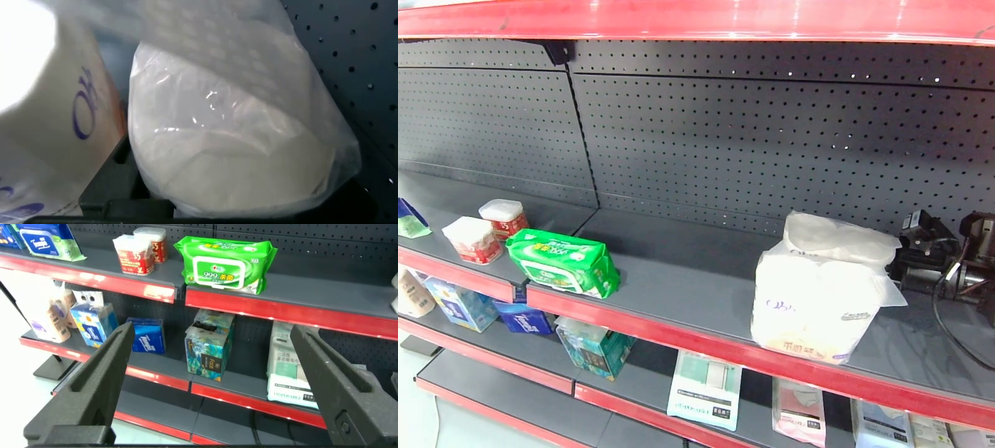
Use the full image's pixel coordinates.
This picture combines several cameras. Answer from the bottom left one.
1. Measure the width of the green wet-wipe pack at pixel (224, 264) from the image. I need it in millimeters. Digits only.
105
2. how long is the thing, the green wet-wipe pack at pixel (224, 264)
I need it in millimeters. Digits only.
182
